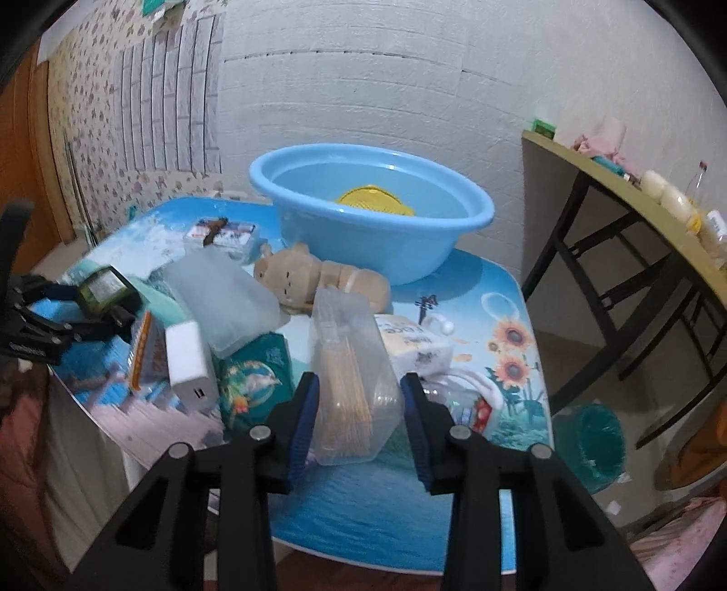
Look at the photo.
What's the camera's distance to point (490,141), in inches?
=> 22.9 inches
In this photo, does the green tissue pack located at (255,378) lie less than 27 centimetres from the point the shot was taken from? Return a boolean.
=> true
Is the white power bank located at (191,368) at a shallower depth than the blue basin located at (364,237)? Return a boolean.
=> true
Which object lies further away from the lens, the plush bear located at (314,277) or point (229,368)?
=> the plush bear located at (314,277)
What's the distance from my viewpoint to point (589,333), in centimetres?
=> 90.5 centimetres
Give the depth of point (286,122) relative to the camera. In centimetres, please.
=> 65.4 centimetres
